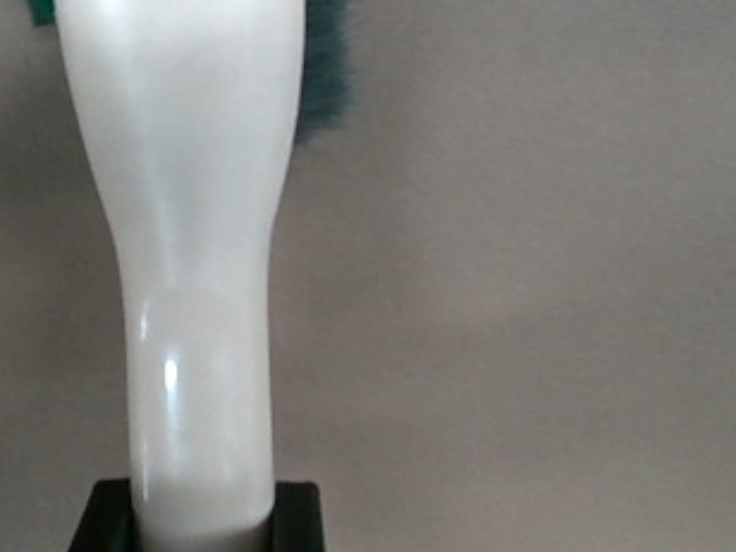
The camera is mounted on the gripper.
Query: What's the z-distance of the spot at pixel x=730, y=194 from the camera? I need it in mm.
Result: About 196 mm.
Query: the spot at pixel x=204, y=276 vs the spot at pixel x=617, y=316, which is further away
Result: The spot at pixel x=617, y=316 lies farther out.
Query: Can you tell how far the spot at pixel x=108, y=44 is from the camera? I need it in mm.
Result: Its depth is about 125 mm.
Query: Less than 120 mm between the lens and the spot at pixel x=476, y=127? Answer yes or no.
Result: No
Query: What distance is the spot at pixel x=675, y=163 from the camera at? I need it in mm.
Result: 193 mm, roughly.
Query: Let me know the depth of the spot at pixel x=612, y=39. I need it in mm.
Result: That's 183 mm.
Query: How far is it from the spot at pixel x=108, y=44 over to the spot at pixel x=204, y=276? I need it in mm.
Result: Approximately 37 mm.
